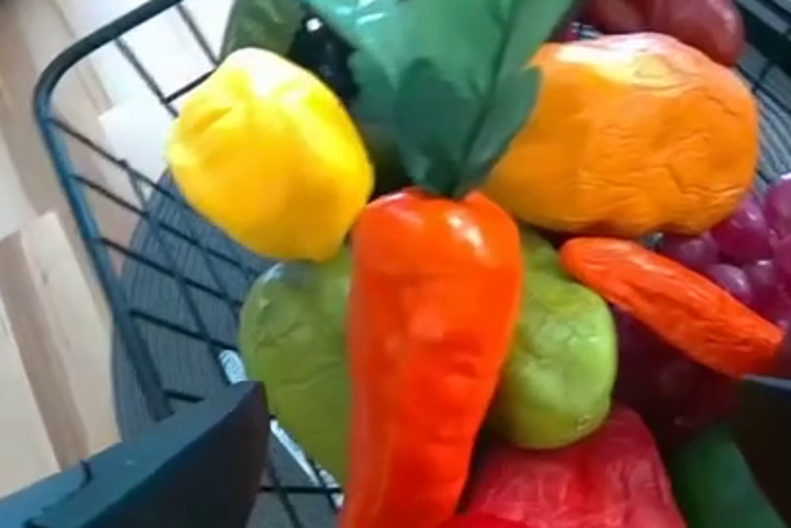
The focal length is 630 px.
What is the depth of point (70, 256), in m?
0.338
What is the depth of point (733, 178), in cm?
18.6
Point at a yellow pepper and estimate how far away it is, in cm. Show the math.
Position in the image: (269, 151)
Edge pixels: (226, 231), (318, 78)
Size in the image = sqrt((318 - 226)^2 + (231 - 78)^2) = 179 px
True size: about 5.0 cm
Depth = focal length * true size / size in the image = 630 * 5.0 / 179 = 17.6 cm
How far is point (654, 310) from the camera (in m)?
0.172
